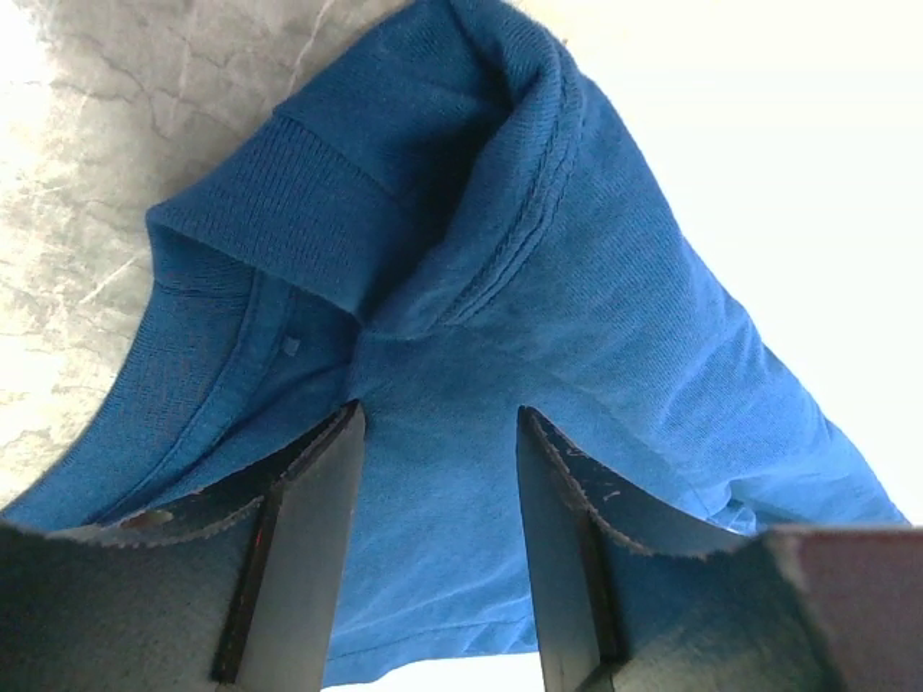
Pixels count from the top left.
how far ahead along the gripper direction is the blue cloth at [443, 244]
Still 1.0 cm.
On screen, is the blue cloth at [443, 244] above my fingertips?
Yes.
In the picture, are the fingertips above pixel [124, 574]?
Yes.
